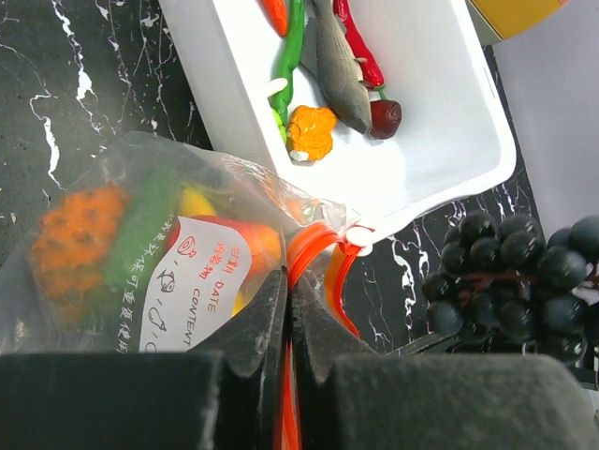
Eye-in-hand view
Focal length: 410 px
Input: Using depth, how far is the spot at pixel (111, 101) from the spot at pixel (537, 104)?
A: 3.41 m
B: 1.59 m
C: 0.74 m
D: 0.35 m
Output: C: 0.74 m
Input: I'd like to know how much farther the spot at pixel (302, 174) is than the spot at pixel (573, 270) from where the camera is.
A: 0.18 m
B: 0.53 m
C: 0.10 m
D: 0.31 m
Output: D: 0.31 m
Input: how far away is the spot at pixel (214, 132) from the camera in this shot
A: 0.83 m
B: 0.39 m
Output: B: 0.39 m
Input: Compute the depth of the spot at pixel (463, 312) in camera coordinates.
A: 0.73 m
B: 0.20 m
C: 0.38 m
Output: B: 0.20 m
